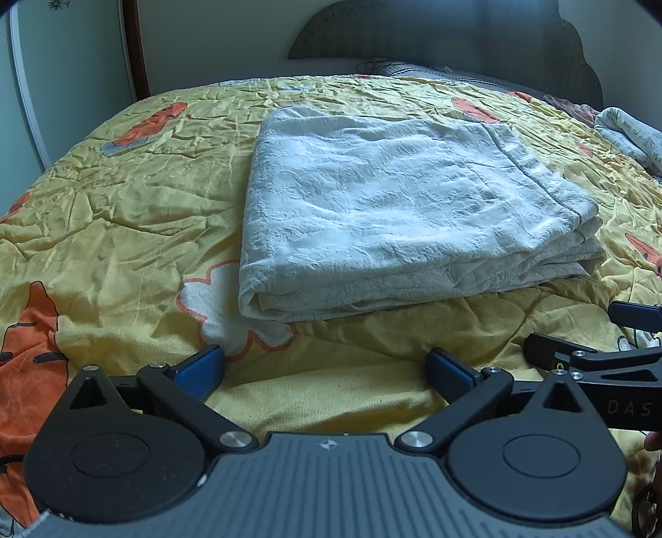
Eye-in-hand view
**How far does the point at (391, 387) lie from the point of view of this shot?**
13.1 cm.

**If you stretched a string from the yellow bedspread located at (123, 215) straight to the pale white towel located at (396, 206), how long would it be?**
22.3 cm.

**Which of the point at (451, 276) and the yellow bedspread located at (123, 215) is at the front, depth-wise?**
The point at (451, 276).

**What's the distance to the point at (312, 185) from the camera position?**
19.7 cm.

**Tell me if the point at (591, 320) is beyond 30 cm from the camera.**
No.

